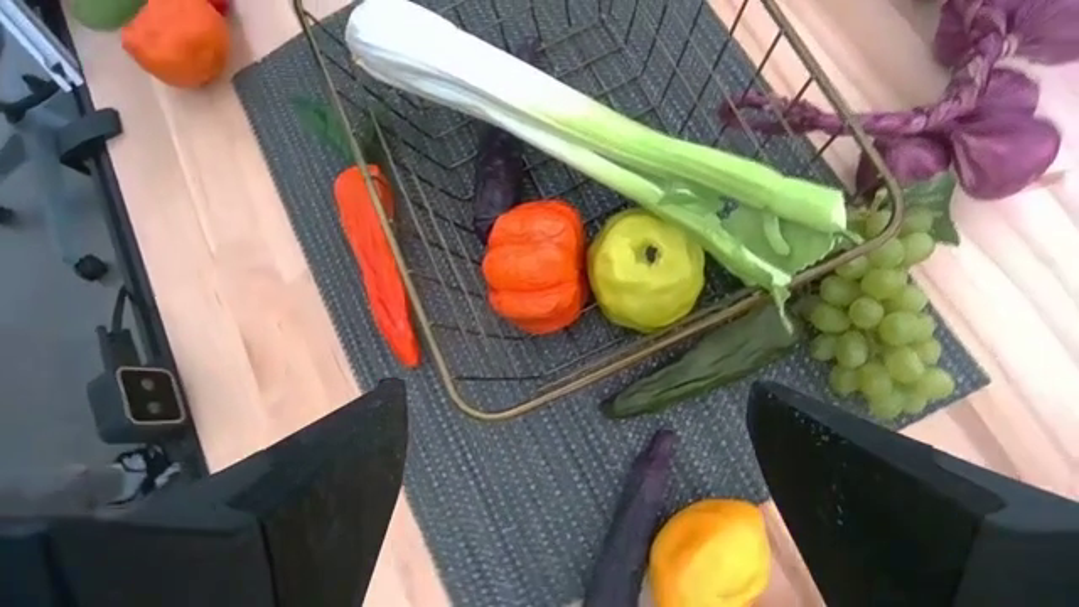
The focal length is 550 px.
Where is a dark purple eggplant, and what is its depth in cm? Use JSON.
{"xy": [624, 557], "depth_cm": 31.5}
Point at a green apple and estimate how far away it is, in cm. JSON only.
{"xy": [646, 260], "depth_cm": 30.6}
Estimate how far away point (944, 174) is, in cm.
30.5
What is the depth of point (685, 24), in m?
0.405
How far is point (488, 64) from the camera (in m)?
0.315
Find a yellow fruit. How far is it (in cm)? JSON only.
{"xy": [710, 558], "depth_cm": 28.7}
